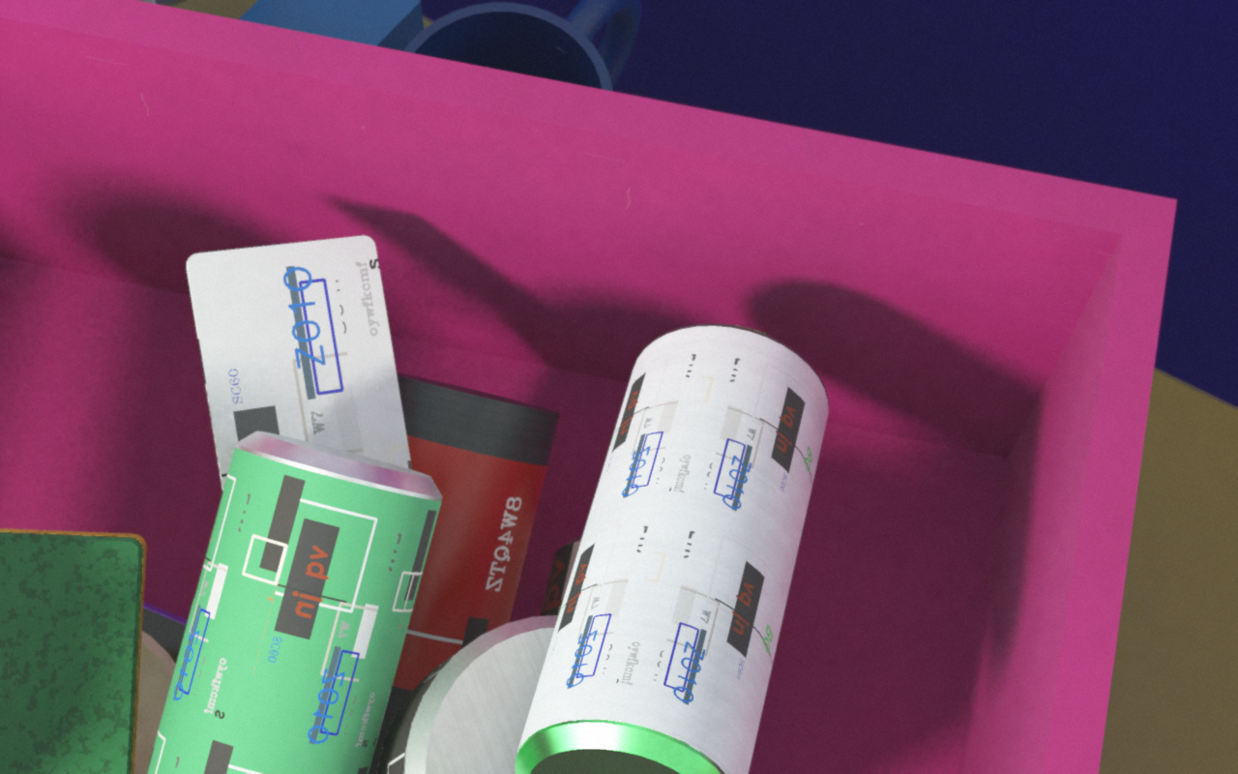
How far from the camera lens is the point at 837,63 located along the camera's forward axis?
4.232 ft

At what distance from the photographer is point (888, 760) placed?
2.255 ft

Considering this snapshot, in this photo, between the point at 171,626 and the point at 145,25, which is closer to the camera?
the point at 145,25

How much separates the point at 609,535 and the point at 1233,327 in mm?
849

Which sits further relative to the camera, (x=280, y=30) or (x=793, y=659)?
(x=793, y=659)

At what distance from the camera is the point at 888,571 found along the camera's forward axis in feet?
2.324

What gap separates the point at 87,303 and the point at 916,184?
0.969 feet

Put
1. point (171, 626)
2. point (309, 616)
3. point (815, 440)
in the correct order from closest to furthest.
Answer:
point (309, 616) < point (815, 440) < point (171, 626)

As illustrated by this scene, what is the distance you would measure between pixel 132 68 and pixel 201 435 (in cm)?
16.0

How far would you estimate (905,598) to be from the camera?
27.77 inches

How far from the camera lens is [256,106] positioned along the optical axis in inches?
23.66

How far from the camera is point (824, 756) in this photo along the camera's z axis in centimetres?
68.8

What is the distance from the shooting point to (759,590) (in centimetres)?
55.2

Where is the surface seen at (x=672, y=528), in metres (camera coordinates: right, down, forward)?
(0.013, 0.034, 0.552)

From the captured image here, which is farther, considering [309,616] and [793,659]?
[793,659]

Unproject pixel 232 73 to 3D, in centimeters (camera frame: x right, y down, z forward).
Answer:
(-9.8, -7.9, 58.6)

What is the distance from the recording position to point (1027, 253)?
0.587 metres

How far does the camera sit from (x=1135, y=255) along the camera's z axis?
564mm

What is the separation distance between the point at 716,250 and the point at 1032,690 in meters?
0.146

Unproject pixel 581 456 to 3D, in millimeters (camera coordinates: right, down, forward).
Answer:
(-12, 22, 721)

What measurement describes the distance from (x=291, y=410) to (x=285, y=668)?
0.084 meters

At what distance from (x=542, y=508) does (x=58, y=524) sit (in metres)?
0.148

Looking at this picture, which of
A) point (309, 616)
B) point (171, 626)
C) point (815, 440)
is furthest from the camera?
point (171, 626)
